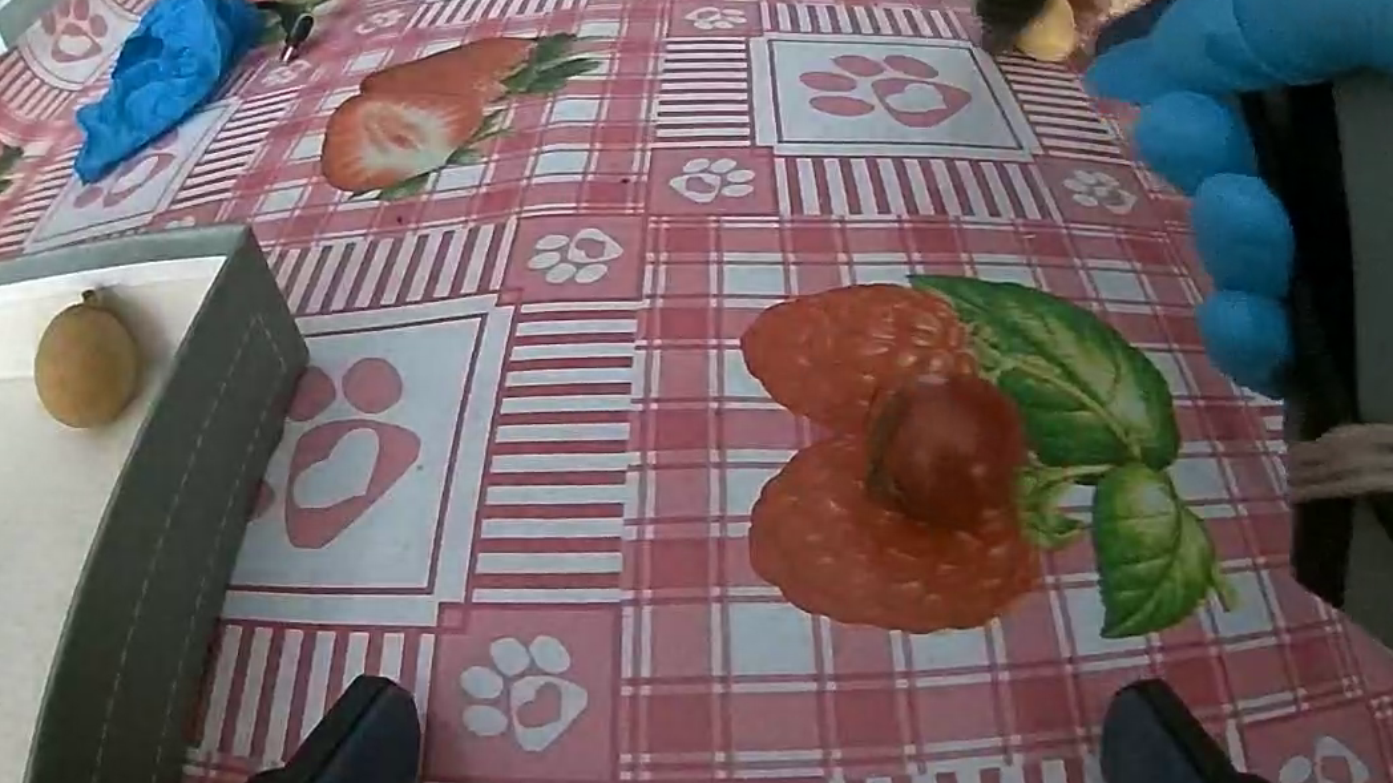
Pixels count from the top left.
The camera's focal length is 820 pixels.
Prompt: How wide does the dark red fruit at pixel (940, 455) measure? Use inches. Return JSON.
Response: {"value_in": 1.1}

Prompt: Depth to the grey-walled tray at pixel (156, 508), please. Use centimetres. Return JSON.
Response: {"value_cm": 10.0}

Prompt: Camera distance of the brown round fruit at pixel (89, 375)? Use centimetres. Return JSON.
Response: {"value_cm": 12.7}

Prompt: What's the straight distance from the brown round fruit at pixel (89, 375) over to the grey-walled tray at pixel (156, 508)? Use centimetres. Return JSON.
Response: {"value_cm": 6.1}

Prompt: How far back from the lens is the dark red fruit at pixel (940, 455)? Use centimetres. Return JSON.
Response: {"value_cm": 12.6}

